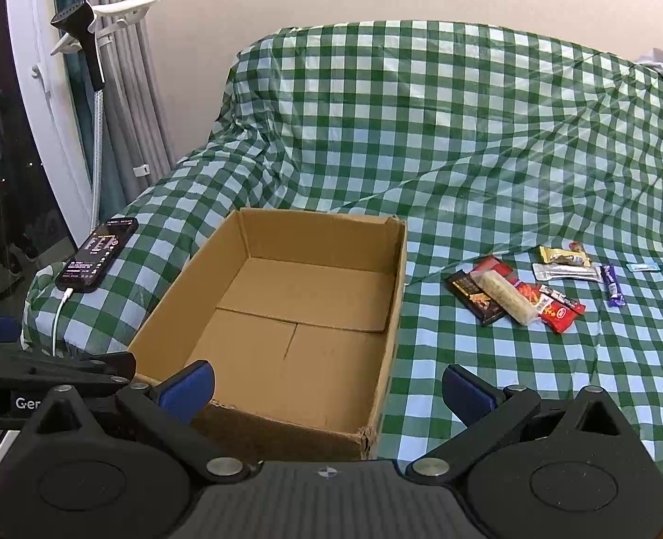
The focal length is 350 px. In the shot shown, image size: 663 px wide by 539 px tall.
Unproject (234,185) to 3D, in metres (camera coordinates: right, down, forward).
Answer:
(-0.189, -0.165, 0.654)

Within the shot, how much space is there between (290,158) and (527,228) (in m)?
0.55

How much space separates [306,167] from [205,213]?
0.31 m

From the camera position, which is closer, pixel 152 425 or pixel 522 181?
pixel 152 425

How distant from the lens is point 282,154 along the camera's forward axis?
0.78m

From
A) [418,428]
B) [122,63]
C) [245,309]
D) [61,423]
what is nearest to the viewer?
[61,423]

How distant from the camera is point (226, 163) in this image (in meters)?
0.67

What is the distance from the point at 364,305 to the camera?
49.9cm

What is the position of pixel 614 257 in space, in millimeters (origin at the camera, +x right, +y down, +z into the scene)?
(628, -35, 589)

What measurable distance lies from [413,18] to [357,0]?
148 millimetres

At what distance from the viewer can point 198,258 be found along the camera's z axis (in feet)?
1.52

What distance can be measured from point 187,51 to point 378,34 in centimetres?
61.9

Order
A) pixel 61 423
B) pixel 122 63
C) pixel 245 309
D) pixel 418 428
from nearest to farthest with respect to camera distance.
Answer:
pixel 61 423 → pixel 418 428 → pixel 245 309 → pixel 122 63

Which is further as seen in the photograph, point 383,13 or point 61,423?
point 383,13

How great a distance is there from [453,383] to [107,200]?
40.95 inches

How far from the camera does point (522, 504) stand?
40 millimetres

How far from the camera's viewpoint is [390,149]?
2.338 ft

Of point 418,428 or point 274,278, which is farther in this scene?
point 274,278

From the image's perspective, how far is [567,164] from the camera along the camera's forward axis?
618 mm

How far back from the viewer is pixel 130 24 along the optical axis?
22.77 inches

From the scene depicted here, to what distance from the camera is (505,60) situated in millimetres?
606

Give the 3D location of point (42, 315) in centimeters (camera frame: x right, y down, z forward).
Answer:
(-36.6, 5.3, 32.8)

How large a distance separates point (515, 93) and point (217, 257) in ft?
2.30
